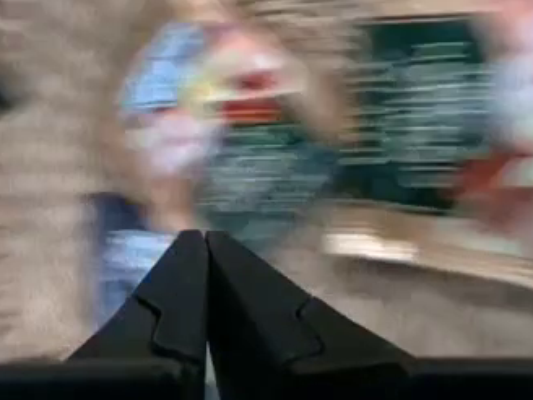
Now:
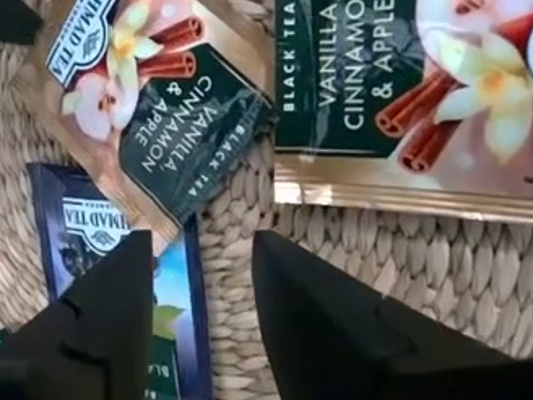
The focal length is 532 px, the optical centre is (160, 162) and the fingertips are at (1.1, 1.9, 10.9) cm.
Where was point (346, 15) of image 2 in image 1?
[431, 78]
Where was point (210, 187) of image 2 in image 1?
[274, 233]
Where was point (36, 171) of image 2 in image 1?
[102, 201]
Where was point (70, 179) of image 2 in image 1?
[131, 213]
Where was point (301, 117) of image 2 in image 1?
[375, 171]
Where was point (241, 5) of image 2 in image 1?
[322, 60]
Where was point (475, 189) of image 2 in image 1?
out of view
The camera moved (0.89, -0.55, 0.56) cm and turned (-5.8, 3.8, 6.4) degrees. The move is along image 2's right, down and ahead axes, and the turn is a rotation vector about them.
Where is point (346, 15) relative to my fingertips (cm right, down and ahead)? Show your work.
Same point in image 1: (431, 78)
Lens distortion: small
Corrected for the turn = (431, 78) rotated by (5.8, -3.8, -6.4) degrees = (380, -3)
Disparity in x = 380 − 346 = 34 px
Pixels from centre = 380 − 160 = 220 px
Depth = (focal length × move right − pixels from centre × move ahead) / disparity = (532 × 0.89 − 220 × 0.56) / 34 = (473.48 − 123.2) / 34 = 350.28 / 34 = 10.3 cm
Right of the camera = (x − centre x) × depth / focal length = (346 − 160) × 10.3 / 532 = 3.6 cm
Down from the camera = (y − centre y) × depth / focal length = (15 − 162) × 10.3 / 532 = -2.8 cm
Offset = (right, down, depth) − fingertips = (3.6, -2.8, 10.3) − (1.1, 1.9, 10.9) = (2.5, -4.7, -0.6) cm
Between the fingers? no
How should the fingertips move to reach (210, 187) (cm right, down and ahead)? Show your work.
Same point in image 1: (274, 233)
Lens distortion: small
Corrected for the turn = (274, 233) rotated by (5.8, -3.8, -6.4) degrees = (241, 167)
Disparity in x = 241 − 210 = 31 px
Pixels from centre = 241 − 160 = 81 px
Depth = (focal length × move right − pixels from centre × move ahead) / disparity = (532 × 0.89 − 81 × 0.56) / 31 = (473.48 − 45.36) / 31 = 428.12 / 31 = 13.8 cm
Right of the camera = (x − centre x) × depth / focal length = (210 − 160) × 13.8 / 532 = 1.3 cm
Down from the camera = (y − centre y) × depth / focal length = (187 − 162) × 13.8 / 532 = 0.6 cm
Offset = (right, down, depth) − fingertips = (1.3, 0.6, 13.8) − (1.1, 1.9, 10.9) = (0.2, -1.3, 2.9) cm
Between the fingers? no
